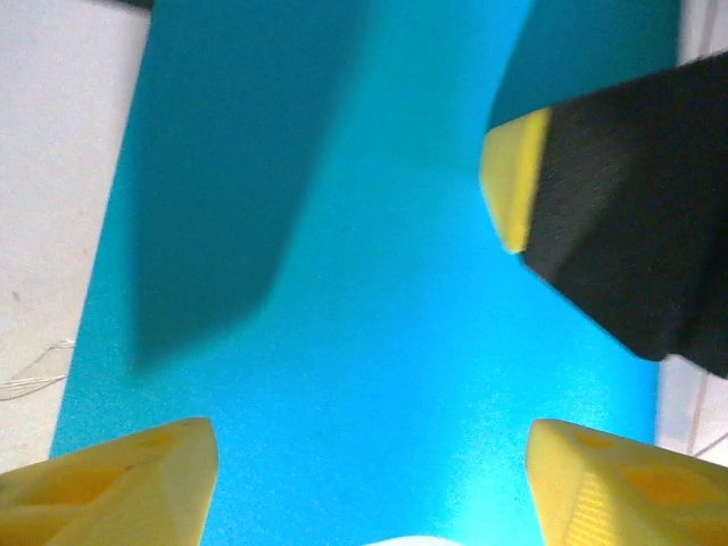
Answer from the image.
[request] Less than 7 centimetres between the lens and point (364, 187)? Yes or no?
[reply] No
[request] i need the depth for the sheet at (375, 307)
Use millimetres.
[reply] Roughly 130 millimetres
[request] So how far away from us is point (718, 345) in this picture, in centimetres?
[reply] Roughly 8.6 centimetres
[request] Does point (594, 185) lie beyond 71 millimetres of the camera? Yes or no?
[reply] Yes
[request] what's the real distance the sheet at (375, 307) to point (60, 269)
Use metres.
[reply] Roughly 0.077 metres
